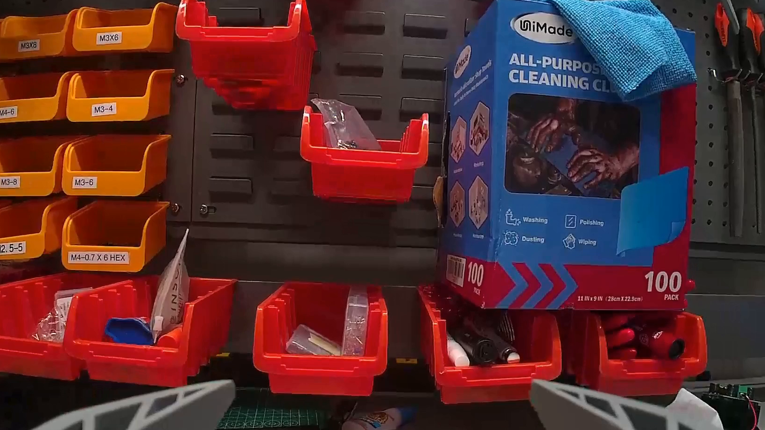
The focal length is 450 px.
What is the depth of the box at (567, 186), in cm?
34.8
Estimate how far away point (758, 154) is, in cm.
52.4
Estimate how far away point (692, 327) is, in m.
0.379
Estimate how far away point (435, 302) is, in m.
0.453
